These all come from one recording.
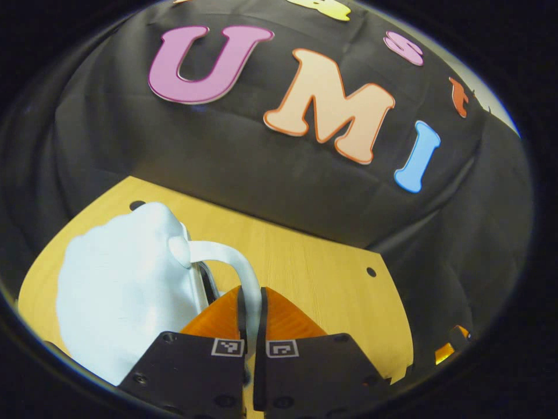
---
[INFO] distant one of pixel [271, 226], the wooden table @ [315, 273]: Pixel [271, 226]
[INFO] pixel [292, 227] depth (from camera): 62.8 cm
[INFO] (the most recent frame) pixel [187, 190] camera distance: 52.6 cm
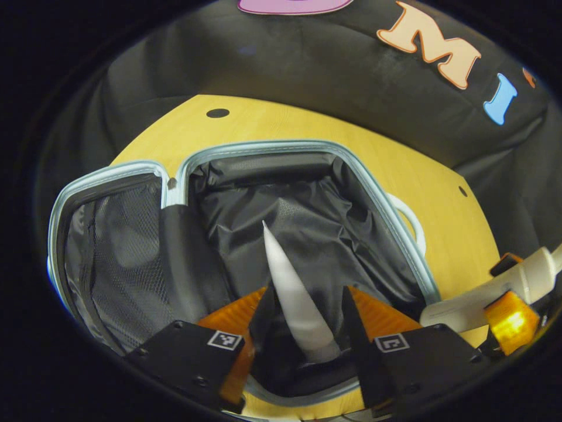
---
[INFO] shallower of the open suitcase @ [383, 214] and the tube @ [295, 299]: The tube
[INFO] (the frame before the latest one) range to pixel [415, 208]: 57.8 cm
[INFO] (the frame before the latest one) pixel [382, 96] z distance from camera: 36.4 cm
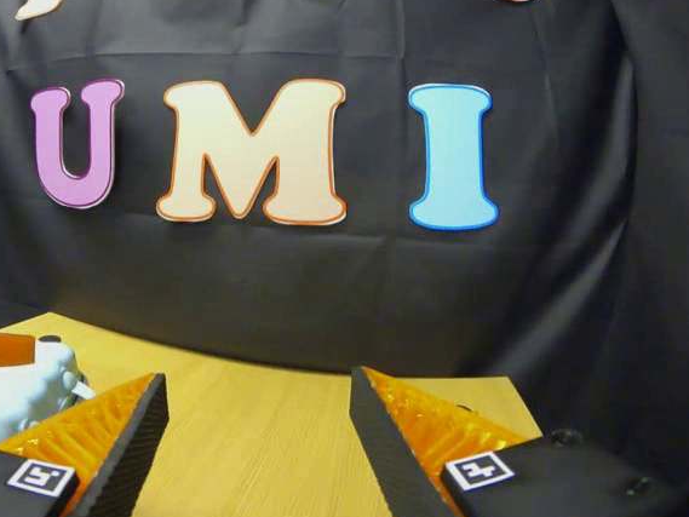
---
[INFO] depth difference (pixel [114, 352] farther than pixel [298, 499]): 30.5 cm
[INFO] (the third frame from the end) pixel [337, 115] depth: 40.3 cm
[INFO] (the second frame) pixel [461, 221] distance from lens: 34.4 cm
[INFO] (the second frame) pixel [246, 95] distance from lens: 42.7 cm
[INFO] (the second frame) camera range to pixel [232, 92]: 41.9 cm
